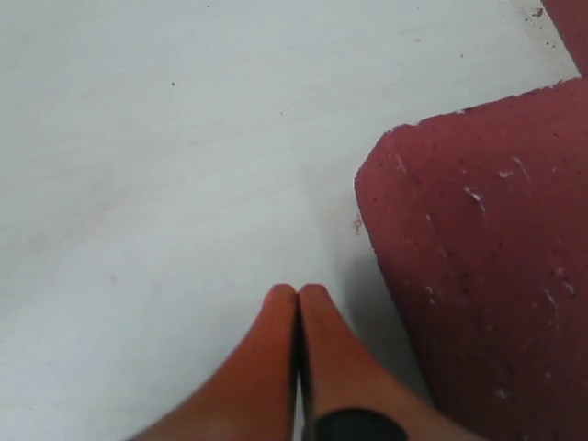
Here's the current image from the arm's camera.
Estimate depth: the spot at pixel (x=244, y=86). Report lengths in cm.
19.4 cm
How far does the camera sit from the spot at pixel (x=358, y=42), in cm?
21.0 cm
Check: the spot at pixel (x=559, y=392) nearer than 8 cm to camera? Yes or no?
no
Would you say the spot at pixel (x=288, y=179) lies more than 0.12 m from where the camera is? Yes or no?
yes
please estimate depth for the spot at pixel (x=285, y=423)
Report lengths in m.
0.061 m
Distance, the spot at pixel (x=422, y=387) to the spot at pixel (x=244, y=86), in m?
0.138 m
